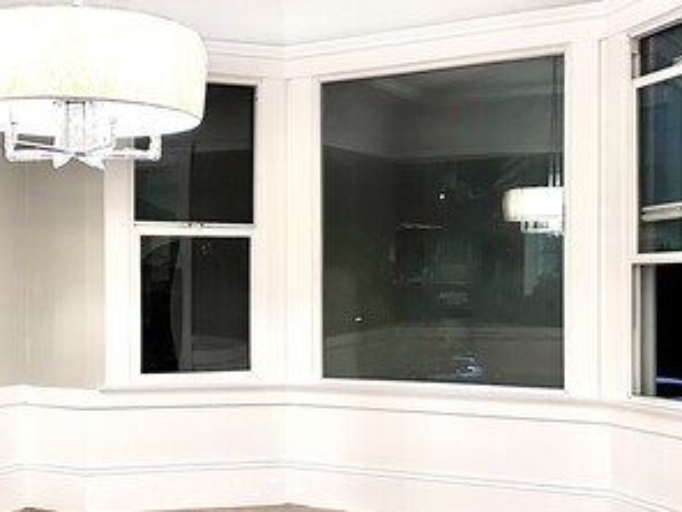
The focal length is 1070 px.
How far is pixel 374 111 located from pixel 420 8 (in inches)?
23.3

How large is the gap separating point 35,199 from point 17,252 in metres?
0.31

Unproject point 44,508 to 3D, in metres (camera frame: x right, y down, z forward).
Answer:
(-1.61, 1.38, 5.67)

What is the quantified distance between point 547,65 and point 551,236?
861 mm

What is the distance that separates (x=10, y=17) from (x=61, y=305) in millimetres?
3029

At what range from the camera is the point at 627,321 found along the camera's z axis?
5.23 m

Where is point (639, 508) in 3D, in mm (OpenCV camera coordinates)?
(1350, 1157, 5077)

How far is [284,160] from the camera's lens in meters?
6.01

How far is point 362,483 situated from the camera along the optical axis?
19.1ft

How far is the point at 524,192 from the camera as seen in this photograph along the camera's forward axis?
223 inches

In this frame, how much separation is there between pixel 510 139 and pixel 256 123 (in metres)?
1.38

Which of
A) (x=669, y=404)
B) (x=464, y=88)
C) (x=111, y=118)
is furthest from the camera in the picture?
(x=464, y=88)

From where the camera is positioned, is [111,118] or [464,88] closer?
[111,118]

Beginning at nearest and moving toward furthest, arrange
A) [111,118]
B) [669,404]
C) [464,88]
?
[111,118], [669,404], [464,88]

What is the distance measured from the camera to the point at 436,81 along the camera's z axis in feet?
19.3

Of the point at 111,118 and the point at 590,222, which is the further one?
the point at 590,222

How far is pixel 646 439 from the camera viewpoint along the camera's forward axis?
5069 millimetres

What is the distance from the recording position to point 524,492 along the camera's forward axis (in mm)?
5488

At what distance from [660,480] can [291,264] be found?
2189mm

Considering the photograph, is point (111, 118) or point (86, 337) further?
point (86, 337)

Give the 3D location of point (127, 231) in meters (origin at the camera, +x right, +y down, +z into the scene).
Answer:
(-1.15, -0.13, 5.70)

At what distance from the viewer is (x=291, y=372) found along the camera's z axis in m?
5.98

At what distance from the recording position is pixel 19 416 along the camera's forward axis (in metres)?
5.69
